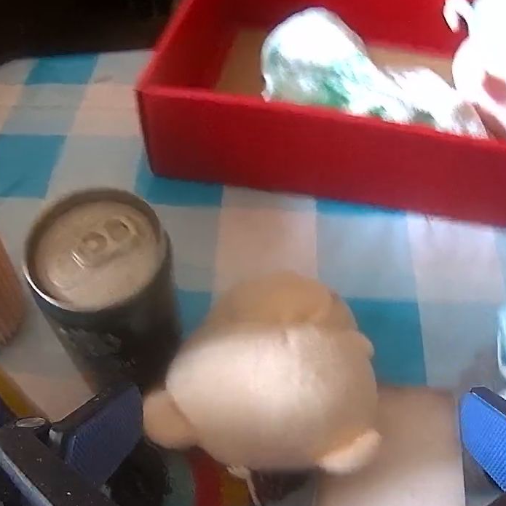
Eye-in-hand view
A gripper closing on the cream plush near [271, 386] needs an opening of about 8.1 cm.
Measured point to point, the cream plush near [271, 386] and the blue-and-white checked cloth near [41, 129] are 26.3 cm apart.
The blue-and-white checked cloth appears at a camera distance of 33.8 cm.
